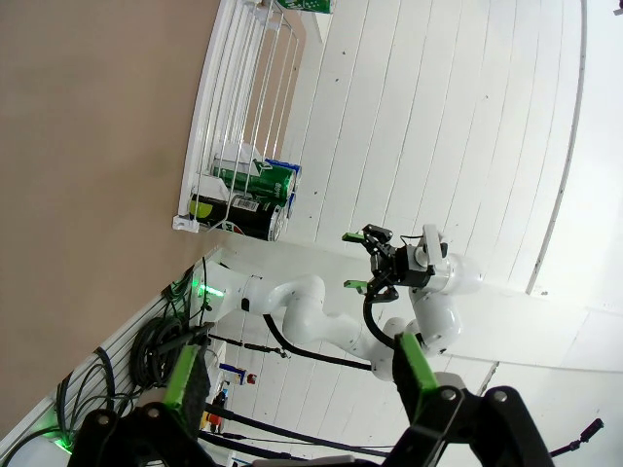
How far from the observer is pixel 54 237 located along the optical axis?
244 mm

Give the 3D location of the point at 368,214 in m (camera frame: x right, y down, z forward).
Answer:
(0.354, -0.139, 2.127)

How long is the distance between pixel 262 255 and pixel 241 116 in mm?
1643

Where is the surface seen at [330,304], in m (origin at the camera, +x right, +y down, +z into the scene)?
(0.132, 0.435, 2.275)

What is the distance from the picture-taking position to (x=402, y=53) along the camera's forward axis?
1881mm

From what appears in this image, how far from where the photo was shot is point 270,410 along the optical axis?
8.476ft

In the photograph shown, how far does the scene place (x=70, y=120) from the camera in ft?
0.749

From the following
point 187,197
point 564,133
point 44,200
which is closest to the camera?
point 44,200

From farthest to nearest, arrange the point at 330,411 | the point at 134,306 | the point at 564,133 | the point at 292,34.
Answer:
1. the point at 330,411
2. the point at 564,133
3. the point at 292,34
4. the point at 134,306

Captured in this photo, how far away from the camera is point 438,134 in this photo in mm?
1980

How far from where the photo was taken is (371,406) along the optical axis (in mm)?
2457

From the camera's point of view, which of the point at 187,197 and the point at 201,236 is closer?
the point at 187,197

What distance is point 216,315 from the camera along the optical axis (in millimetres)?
1075

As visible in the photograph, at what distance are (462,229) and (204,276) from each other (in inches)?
66.82

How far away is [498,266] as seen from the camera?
212.2cm

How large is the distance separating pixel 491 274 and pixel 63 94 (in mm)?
2405

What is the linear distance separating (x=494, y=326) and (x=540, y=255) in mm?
592

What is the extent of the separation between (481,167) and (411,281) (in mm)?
1696

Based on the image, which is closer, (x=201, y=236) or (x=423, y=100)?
(x=201, y=236)

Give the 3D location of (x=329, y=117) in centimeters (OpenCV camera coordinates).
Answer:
(11.5, -71.6, 202.1)

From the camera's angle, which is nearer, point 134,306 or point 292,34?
point 134,306

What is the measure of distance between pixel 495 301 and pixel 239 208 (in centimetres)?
219.8

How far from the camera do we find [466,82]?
1879 mm
